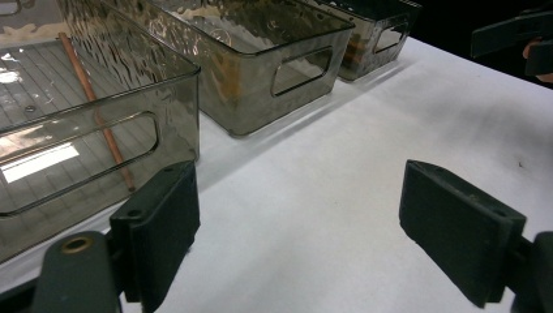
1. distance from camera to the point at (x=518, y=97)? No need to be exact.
41 cm
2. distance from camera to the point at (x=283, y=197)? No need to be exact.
21 cm
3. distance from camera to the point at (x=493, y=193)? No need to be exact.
24 cm
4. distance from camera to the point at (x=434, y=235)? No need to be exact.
8 cm
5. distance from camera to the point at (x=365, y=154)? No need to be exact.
26 cm
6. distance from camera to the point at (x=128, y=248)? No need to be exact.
6 cm
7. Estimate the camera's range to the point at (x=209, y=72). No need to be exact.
23 cm
